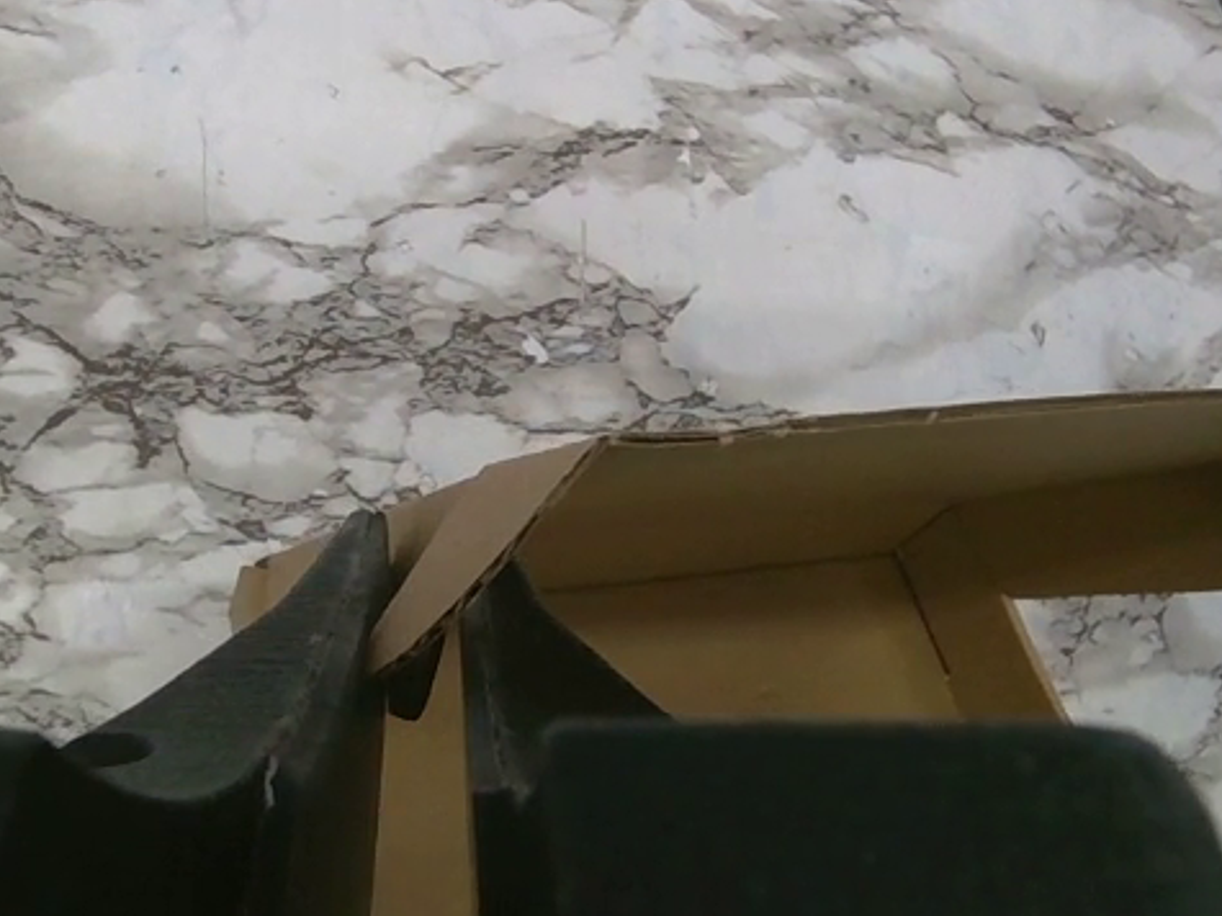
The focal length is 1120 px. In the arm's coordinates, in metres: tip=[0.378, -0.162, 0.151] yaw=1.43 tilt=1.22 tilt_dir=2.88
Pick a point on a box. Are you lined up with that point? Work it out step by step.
Box: pixel (791, 564)
Going straight down, the gripper lands at: (268, 644)
Gap right in the picture ≈ 0.133 m
Gap up in the picture ≈ 0.023 m
Picture right, in the arm's axes = (cos(yaw), sin(yaw)) = (cos(1.43), sin(1.43)) = (0.140, 0.990)
Picture up, in the arm's axes = (-sin(yaw), cos(yaw)) = (-0.990, 0.140)
Move = gap right × picture right + gap up × picture up = 0.133 × (0.140, 0.990) + 0.023 × (-0.990, 0.140) = (-0.004, 0.135) m
New position = tip + move = (0.378, -0.162) + (-0.004, 0.135) = (0.374, -0.027) m
Distance to move = √((-0.004)² + 0.135²) = 0.135 m
Lined up (within 0.02 m)? 0.135 ≥ 0.02, so no
